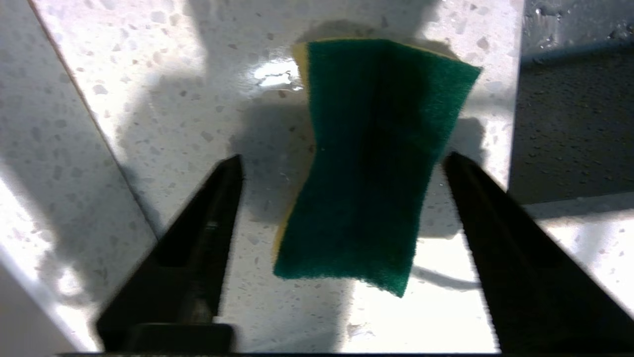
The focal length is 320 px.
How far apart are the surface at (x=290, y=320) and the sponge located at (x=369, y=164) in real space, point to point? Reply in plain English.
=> 4.3 inches
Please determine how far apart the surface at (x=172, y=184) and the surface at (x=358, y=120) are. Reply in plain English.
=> roughly 3.4 inches
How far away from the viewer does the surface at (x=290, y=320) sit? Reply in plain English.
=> It's roughly 7.1 inches from the lens.
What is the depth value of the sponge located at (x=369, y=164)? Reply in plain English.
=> Roughly 4.6 inches.
